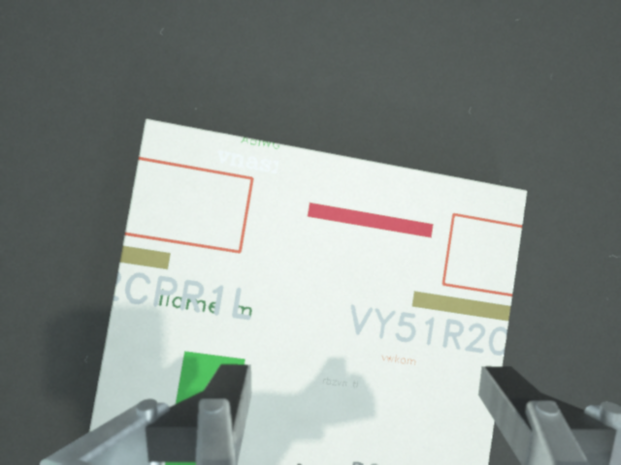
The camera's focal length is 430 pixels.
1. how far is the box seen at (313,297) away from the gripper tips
10.5cm from the fingertips.
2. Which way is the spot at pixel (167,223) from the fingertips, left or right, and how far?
Close to 8.7cm left.
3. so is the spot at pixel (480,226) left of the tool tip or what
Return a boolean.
False
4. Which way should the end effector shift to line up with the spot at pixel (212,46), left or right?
The answer is left.
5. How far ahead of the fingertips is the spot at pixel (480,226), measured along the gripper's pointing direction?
Roughly 12.3cm ahead of the tips.
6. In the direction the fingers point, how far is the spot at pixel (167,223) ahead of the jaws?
Something like 10.5cm.
